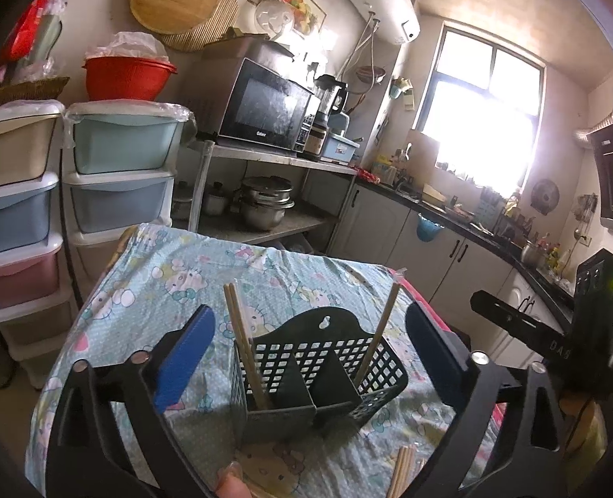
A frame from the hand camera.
How far is the surface at column 384, row 235 from where the picture was taken? Depth: 1557 millimetres.
Which sits in front relative to the camera, the surface at column 188, row 295 or the single chopstick at pixel column 380, row 330? The single chopstick at pixel column 380, row 330.
What's the distance from my viewpoint to the patterned tablecloth at pixel column 157, row 276? 392 millimetres or so.
The surface at column 322, row 308 is it farther from camera than the surface at column 191, row 116? nope
Estimate the camera's range to the surface at column 386, row 145. It's 1891 millimetres away.
What is the depth value of the surface at column 481, row 97? Estimated at 1436 millimetres.
Depth estimate for the surface at column 386, row 181, please. Roughly 1612 millimetres from the viewpoint.
